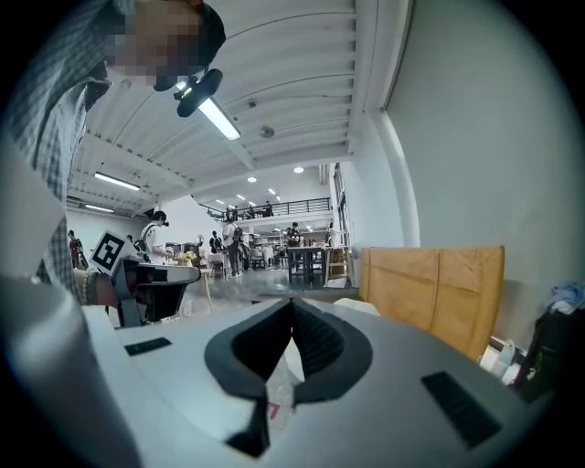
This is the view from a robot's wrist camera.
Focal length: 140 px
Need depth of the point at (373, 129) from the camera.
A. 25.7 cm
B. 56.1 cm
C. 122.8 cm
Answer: C.
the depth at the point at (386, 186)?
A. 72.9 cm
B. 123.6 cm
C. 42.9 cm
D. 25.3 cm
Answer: B.
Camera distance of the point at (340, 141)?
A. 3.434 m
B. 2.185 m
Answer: B.
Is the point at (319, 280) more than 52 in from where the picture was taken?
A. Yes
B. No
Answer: A.
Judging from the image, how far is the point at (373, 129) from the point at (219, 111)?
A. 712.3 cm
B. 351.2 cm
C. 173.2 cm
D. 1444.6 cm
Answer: C.
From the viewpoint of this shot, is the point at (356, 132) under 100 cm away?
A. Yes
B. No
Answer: B.
